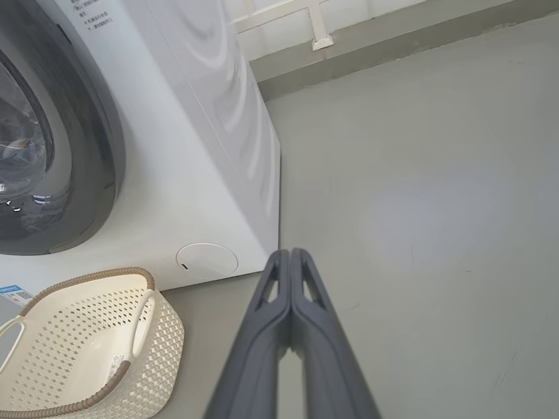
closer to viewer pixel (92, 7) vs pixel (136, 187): pixel (92, 7)
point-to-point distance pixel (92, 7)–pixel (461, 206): 57.3 centimetres
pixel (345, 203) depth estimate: 65.1 centimetres
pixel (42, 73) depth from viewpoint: 30.3 centimetres
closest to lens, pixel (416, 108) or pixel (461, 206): pixel (461, 206)
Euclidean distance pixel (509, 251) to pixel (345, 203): 28.1 centimetres
